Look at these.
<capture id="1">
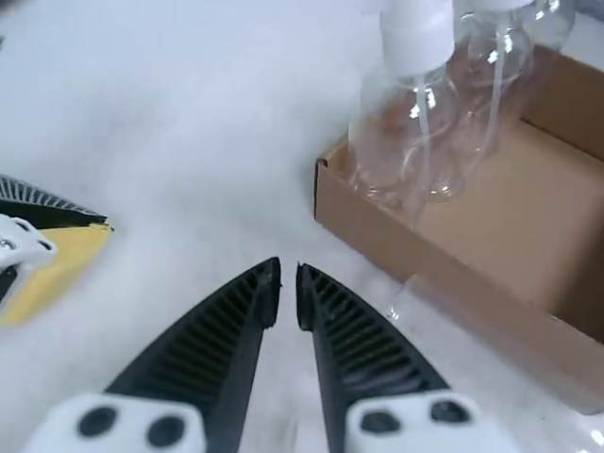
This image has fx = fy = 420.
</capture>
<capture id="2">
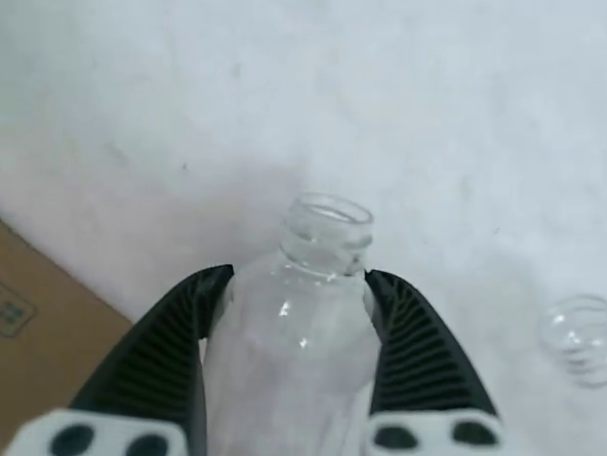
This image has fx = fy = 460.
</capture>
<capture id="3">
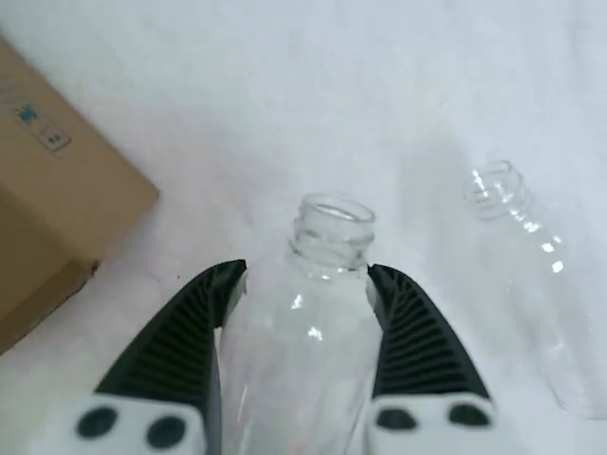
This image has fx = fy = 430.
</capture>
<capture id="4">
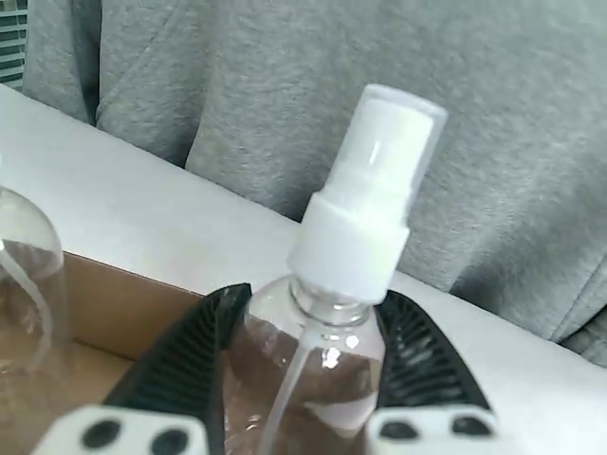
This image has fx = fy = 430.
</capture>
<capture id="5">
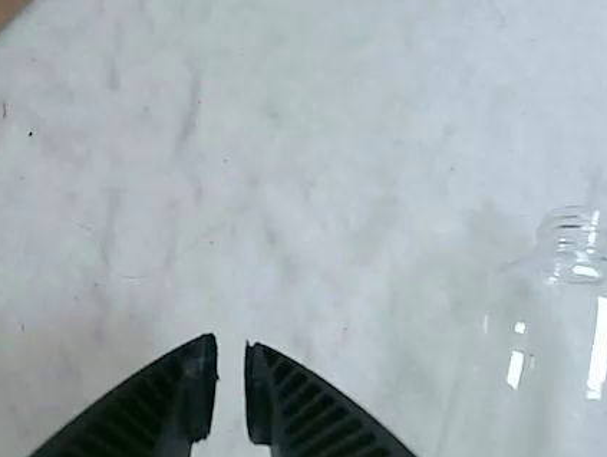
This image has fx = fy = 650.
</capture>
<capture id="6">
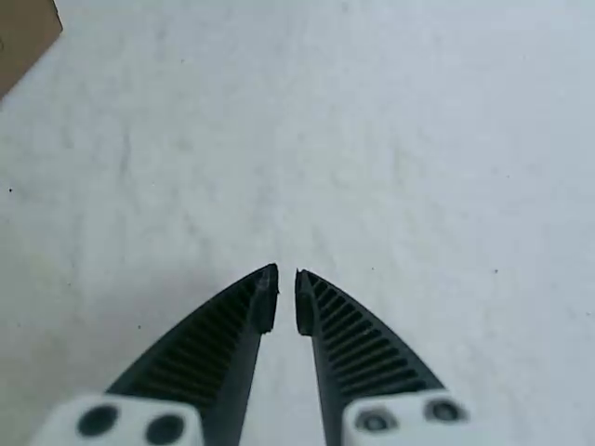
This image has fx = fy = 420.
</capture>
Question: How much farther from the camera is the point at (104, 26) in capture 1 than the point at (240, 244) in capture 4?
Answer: 8.1 cm

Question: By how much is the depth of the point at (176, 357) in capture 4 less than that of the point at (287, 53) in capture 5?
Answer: 14.3 cm

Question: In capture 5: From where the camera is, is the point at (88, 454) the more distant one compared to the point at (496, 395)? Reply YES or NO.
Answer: NO

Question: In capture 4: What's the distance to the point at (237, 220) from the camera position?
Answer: 32.4 cm

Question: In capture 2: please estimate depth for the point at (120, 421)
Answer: 7.6 cm

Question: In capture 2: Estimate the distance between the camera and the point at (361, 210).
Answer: 14.7 cm

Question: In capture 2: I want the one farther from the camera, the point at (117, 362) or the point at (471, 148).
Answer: The point at (471, 148)

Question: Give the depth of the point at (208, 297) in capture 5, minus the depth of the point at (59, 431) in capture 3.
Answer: 12.2 cm

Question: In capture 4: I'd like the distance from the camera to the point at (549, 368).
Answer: 29.6 cm

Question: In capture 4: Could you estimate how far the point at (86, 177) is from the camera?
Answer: 30.7 cm

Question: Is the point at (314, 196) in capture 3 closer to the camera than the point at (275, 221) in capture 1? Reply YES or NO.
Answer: YES

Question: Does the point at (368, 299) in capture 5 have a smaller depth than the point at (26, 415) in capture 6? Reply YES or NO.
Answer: NO

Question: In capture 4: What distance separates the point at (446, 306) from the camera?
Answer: 31.6 cm

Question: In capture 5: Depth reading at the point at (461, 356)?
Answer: 20.1 cm

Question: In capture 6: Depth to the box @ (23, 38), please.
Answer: 21.0 cm

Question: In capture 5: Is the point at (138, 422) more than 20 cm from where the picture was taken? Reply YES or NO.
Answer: NO

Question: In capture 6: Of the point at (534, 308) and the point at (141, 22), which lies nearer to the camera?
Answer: The point at (534, 308)

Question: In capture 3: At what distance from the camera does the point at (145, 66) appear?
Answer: 16.8 cm

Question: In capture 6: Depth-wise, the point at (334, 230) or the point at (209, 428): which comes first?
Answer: The point at (209, 428)

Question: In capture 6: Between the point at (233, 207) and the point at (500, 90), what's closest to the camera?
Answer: The point at (233, 207)

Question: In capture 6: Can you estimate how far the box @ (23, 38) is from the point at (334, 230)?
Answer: 18.4 cm

